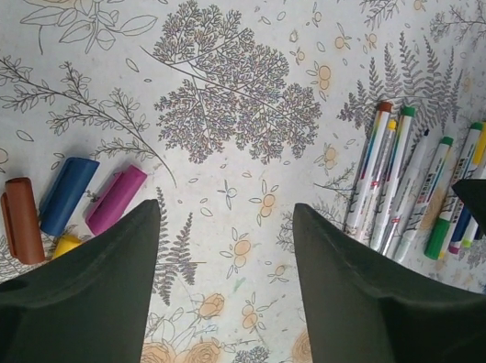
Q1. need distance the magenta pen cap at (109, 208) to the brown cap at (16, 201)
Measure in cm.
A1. 4.3 centimeters.

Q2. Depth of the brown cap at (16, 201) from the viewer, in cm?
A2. 18.0 centimeters.

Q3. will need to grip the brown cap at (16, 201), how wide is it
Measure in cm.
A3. 1.5 centimeters.

